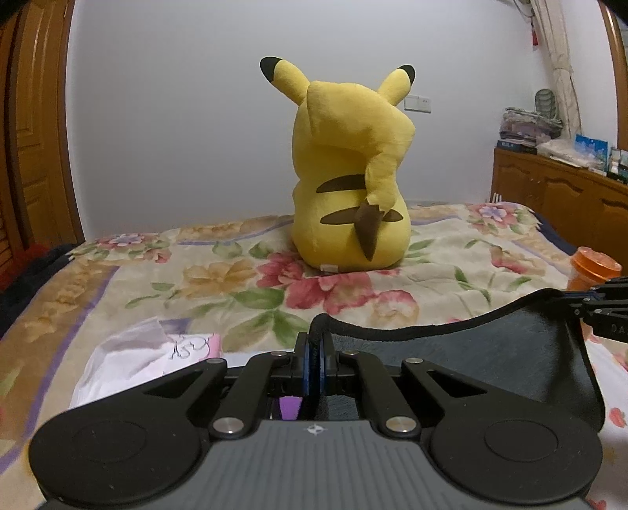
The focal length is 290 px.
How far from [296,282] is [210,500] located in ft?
1.497

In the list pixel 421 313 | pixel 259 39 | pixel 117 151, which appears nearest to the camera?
pixel 421 313

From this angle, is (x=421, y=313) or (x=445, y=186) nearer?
(x=421, y=313)

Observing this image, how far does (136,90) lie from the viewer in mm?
1084

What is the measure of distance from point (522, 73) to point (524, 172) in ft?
2.682

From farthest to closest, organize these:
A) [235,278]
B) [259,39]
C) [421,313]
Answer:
1. [259,39]
2. [235,278]
3. [421,313]

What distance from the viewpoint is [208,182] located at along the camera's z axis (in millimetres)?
1399

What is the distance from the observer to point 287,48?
1.150 m

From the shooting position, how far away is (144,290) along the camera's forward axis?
47.8 cm

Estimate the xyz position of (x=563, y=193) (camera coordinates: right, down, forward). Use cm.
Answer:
(126.5, -40.2, 107.1)

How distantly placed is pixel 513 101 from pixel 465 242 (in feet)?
5.232

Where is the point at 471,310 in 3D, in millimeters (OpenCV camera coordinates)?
(249, 63, 425)

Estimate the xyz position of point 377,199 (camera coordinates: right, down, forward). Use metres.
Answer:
(0.097, -0.119, 0.464)

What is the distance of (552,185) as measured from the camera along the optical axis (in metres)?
1.136

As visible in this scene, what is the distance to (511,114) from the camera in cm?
132.5

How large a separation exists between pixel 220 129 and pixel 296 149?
3.251 ft

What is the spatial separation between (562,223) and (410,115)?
1028mm

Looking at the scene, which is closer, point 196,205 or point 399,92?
point 399,92

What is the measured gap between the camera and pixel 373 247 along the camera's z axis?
0.504 meters

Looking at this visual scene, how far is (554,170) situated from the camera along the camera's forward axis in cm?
109.4

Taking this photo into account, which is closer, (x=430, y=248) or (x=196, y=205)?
(x=430, y=248)

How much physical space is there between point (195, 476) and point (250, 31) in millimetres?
1649

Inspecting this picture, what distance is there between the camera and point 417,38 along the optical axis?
118.6 centimetres
